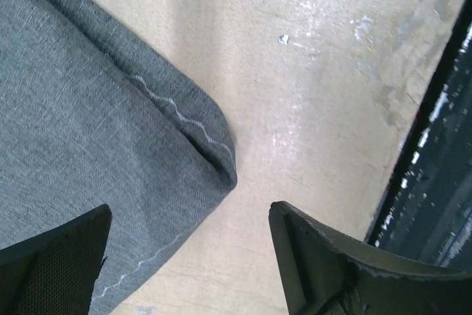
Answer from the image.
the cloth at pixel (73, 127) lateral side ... left
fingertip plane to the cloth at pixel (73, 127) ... 4.9 centimetres
